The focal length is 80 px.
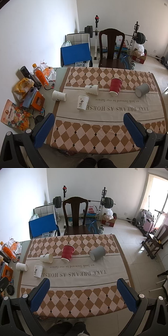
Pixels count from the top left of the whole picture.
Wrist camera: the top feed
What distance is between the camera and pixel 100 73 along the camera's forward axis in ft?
2.33

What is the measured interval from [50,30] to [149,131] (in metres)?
1.11

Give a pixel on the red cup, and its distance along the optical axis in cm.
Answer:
(115, 86), 53.1 cm

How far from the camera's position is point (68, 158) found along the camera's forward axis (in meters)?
0.53

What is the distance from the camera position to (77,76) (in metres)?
0.71

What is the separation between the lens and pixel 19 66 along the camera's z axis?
47.8 cm

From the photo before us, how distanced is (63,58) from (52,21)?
607 millimetres

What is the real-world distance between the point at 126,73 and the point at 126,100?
0.928ft

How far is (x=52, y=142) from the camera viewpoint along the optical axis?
39.4cm

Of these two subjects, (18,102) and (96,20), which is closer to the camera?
(18,102)

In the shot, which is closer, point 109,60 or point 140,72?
point 140,72

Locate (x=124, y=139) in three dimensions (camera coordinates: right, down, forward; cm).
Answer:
(23.5, 32.7, 36.8)

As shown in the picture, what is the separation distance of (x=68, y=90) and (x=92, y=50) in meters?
2.10

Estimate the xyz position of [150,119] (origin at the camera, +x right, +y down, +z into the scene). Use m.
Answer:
(0.464, 0.242, 0.409)

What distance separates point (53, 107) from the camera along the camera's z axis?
21.70 inches

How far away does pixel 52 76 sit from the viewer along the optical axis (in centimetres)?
74.3

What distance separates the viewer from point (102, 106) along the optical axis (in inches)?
20.67

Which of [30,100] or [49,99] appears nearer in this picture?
[30,100]
